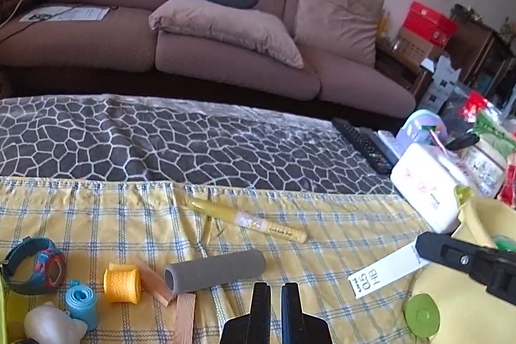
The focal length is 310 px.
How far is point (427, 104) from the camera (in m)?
1.876
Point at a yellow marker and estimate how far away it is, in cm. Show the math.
Location: (249, 220)
Edge pixels: (183, 200), (306, 239)
Size in the image = √((306 - 183)² + (239 - 200)²) = 129 px
True size ≈ 15.1 cm
Depth = focal length × true size / size in the image = 310 × 15.1 / 129 = 36.3 cm
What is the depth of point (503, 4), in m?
2.026
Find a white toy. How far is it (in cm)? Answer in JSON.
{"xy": [51, 332], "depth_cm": 16.5}
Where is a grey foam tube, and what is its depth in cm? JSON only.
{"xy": [215, 269], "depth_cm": 27.6}
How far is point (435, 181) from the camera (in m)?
0.510
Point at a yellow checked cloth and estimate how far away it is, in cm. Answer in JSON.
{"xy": [302, 250], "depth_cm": 37.3}
